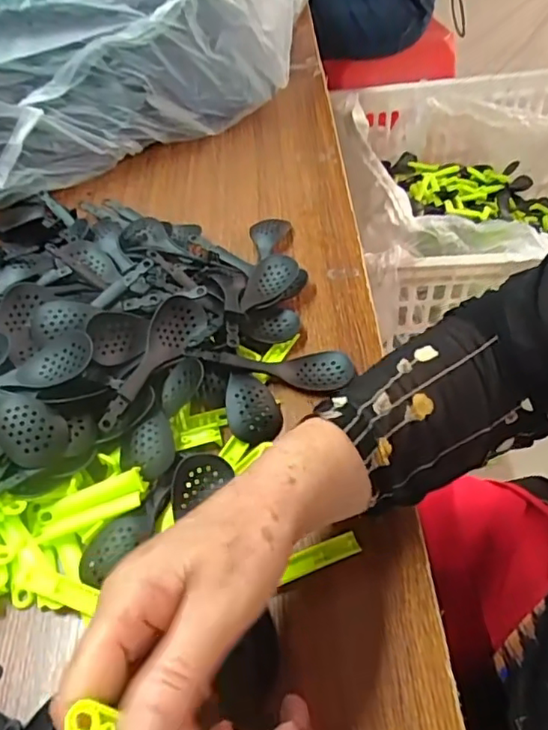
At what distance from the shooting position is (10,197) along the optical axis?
0.62 meters

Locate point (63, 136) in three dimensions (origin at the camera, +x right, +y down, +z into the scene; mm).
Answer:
(-220, -239, 613)

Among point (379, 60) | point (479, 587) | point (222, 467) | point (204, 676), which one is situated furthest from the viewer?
point (379, 60)

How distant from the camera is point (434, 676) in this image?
323 millimetres

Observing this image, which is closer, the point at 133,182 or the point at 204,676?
the point at 204,676

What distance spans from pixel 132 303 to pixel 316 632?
0.28 m

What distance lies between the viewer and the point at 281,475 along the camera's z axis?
294 millimetres

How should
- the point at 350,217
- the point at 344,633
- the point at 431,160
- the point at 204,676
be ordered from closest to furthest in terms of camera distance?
1. the point at 204,676
2. the point at 344,633
3. the point at 350,217
4. the point at 431,160

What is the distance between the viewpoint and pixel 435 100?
4.277ft

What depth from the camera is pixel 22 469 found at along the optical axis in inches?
15.27

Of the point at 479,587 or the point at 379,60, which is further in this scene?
the point at 379,60

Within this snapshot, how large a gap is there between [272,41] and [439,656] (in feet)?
2.06

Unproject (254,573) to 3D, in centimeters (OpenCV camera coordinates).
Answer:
(-0.8, 8.9, 25.1)

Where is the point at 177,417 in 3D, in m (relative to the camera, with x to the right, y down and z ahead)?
(-0.071, 0.039, 0.431)

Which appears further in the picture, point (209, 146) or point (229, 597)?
point (209, 146)

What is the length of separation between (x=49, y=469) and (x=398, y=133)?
1236mm

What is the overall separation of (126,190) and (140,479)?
0.39 meters

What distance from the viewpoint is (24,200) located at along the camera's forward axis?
629 mm

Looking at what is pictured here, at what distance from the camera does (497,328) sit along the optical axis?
0.37 metres

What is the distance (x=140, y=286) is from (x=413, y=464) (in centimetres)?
26.9

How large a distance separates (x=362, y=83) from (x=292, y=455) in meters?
1.21

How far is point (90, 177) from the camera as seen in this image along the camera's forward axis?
66.8 centimetres

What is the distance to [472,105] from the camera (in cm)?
133.8
